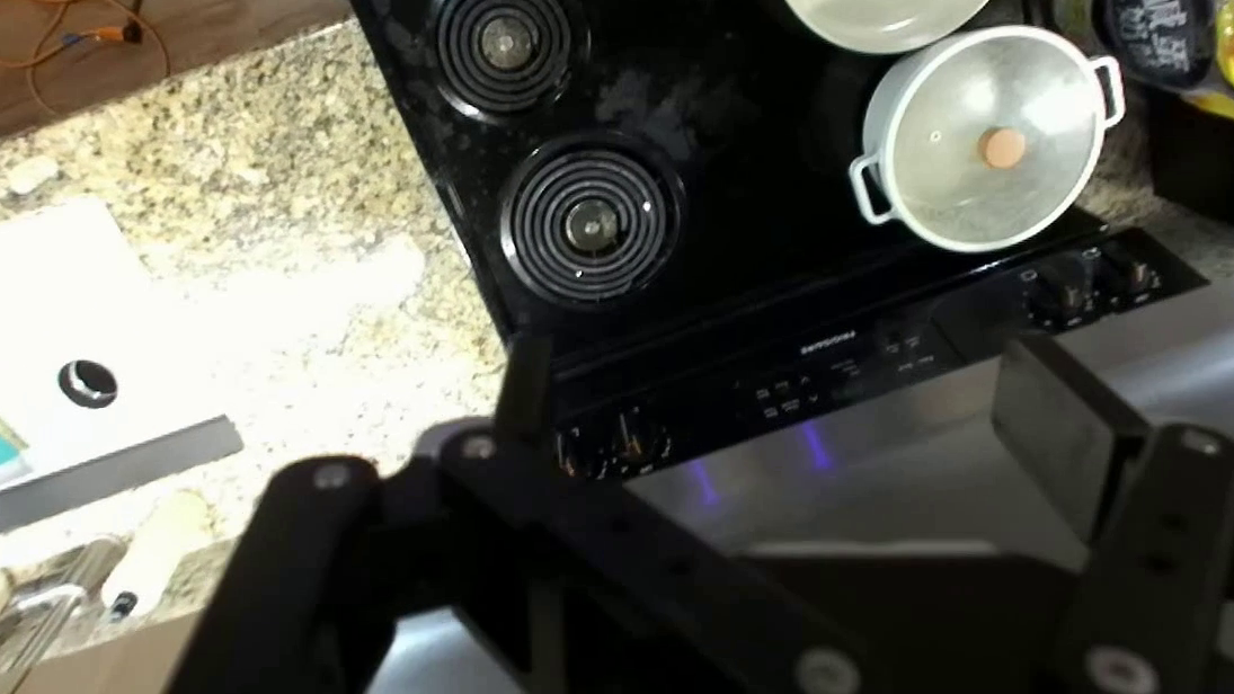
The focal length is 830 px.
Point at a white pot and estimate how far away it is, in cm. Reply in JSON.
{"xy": [995, 78], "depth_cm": 91.5}
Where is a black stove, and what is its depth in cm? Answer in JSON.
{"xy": [629, 106], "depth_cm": 97.1}
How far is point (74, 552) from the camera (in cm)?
118.1
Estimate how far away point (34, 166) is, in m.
0.966
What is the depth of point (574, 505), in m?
0.095
